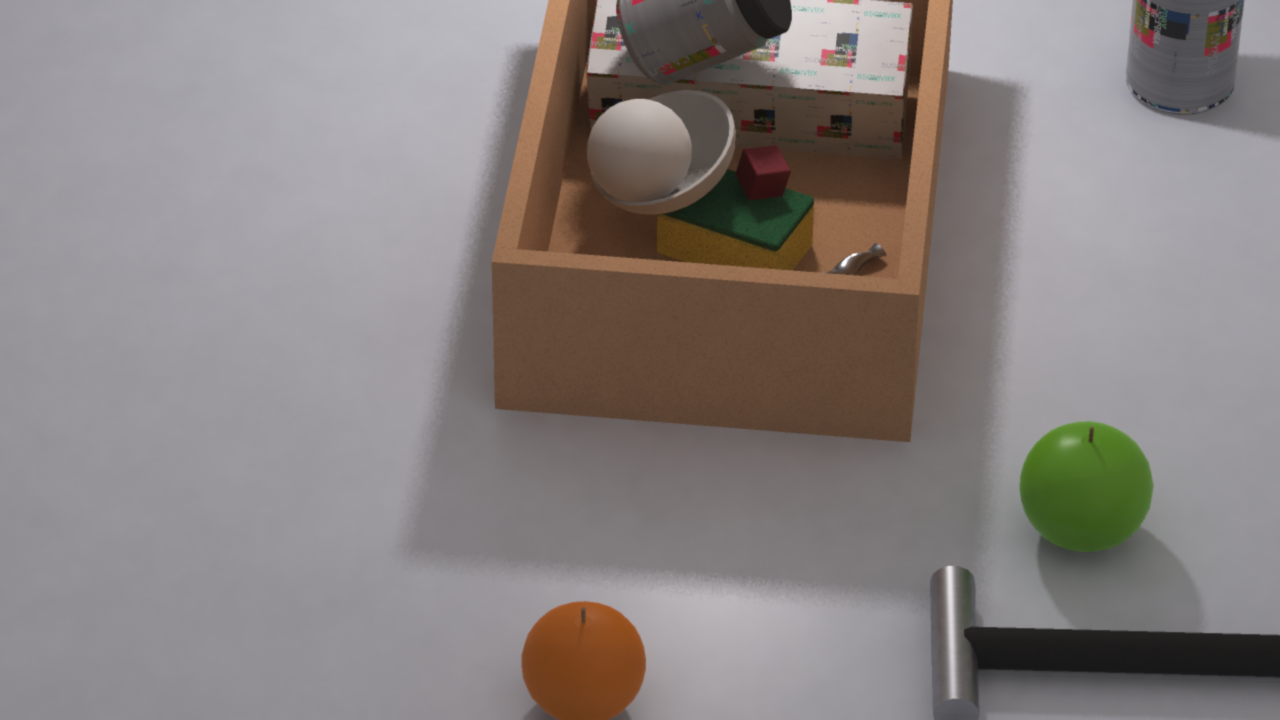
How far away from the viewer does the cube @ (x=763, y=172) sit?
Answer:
2.86 metres
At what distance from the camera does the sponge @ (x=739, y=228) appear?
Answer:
2.86 metres
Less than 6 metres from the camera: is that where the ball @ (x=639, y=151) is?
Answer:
yep
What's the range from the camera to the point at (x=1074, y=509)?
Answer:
2.66 metres
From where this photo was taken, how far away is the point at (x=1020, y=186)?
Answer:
2.97 metres
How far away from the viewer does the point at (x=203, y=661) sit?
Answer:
2.63 metres
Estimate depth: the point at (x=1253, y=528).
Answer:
2.72 metres
